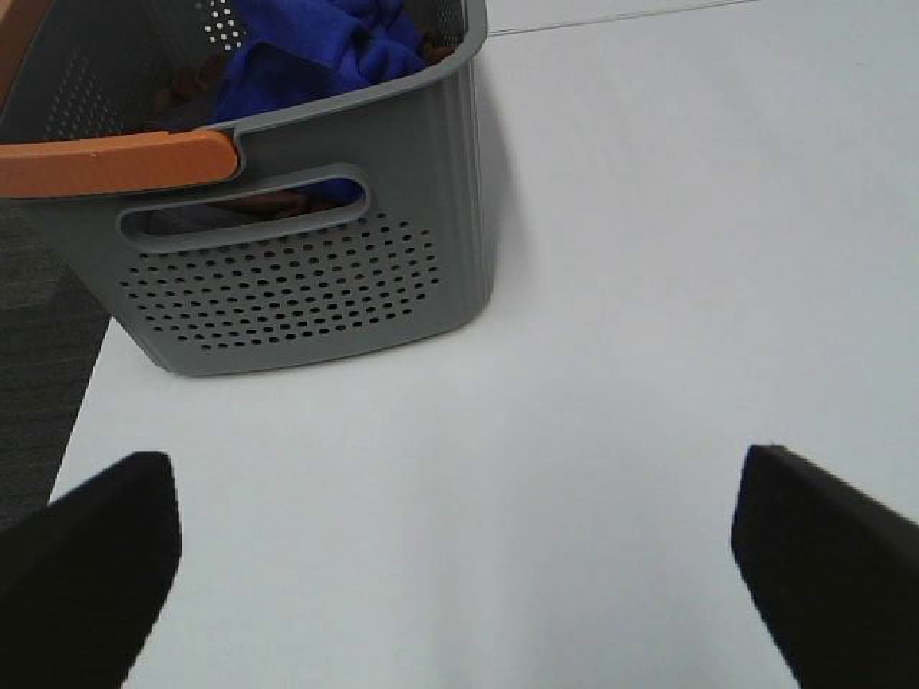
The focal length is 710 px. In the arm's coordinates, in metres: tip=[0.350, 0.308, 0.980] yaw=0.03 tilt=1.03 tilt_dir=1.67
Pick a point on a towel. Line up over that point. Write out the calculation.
Towel: at (322, 49)
Going straight down, the gripper lands: below the image
Error right in the image ≈ -0.108 m
Error up in the image ≈ 0.399 m
Image right, in the arm's axes = (cos(yaw), sin(yaw)) = (cos(0.03), sin(0.03)) = (1.000, 0.030)
Image up, in the arm's axes = (-sin(yaw), cos(yaw)) = (-0.030, 1.000)
Move = error right × image right + error up × image up = -0.108 × (1.000, 0.030) + 0.399 × (-0.030, 1.000) = (-0.120, 0.396) m
Goal = tip + move = (0.350, 0.308) + (-0.120, 0.396) = (0.230, 0.704) m
Length of the move = √((-0.120)² + 0.396²) = 0.414 m
Lined up before moving (within 0.02 m)? 0.414 ≥ 0.02, so no
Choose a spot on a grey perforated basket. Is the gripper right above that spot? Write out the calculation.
Grey perforated basket: at (286, 286)
Going straight down, the gripper lands: below the image
Error right in the image ≈ -0.110 m
Error up in the image ≈ 0.203 m
Image right, in the arm's axes = (cos(yaw), sin(yaw)) = (cos(0.03), sin(0.03)) = (1.000, 0.030)
Image up, in the arm's axes = (-sin(yaw), cos(yaw)) = (-0.030, 1.000)
Move = error right × image right + error up × image up = -0.110 × (1.000, 0.030) + 0.203 × (-0.030, 1.000) = (-0.116, 0.200) m
Goal = tip + move = (0.350, 0.308) + (-0.116, 0.200) = (0.234, 0.508) m
Length of the move = √((-0.116)² + 0.200²) = 0.231 m
Lined up (within 0.02 m)? 0.231 ≥ 0.02, so no
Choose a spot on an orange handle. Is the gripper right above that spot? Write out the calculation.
Orange handle: at (117, 162)
Going straight down, the gripper lands: below the image
Error right in the image ≈ -0.152 m
Error up in the image ≈ 0.190 m
Image right, in the arm's axes = (cos(yaw), sin(yaw)) = (cos(0.03), sin(0.03)) = (1.000, 0.030)
Image up, in the arm's axes = (-sin(yaw), cos(yaw)) = (-0.030, 1.000)
Move = error right × image right + error up × image up = -0.152 × (1.000, 0.030) + 0.190 × (-0.030, 1.000) = (-0.158, 0.185) m
Goal = tip + move = (0.350, 0.308) + (-0.158, 0.185) = (0.192, 0.493) m
Length of the move = √((-0.158)² + 0.185²) = 0.243 m
Lined up (within 0.02 m)? 0.243 ≥ 0.02, so no
